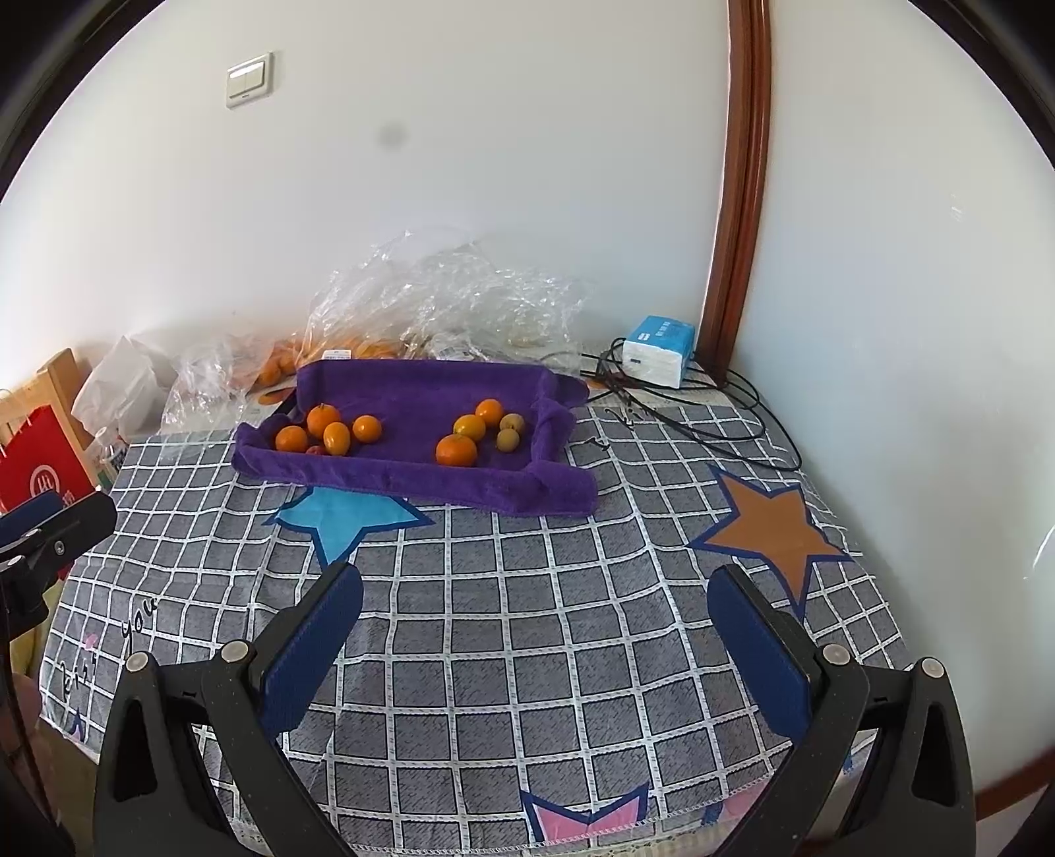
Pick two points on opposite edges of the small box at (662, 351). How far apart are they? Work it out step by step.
Real size ≈ 9.6 cm
Endpoints: (623, 340), (689, 359)
Apparent size = √((689 − 623)² + (359 − 340)²) = 69 px
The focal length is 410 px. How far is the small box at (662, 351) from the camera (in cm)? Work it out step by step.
Distance from the camera = focal length × real size ÷ apparent size = 410 × 9.6 ÷ 69 = 57.0 cm
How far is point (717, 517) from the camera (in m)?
0.366
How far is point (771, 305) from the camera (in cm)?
54.1
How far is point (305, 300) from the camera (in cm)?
57.2
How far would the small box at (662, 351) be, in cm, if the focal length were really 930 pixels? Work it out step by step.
Distance from the camera = focal length × real size ÷ apparent size = 930 × 9.6 ÷ 69 = 129.4 cm
